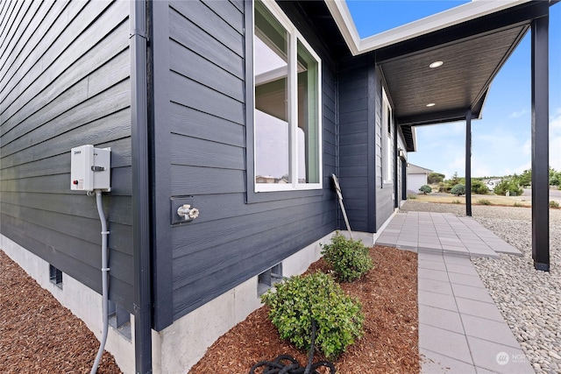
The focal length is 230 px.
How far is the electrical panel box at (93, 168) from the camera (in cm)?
137.6
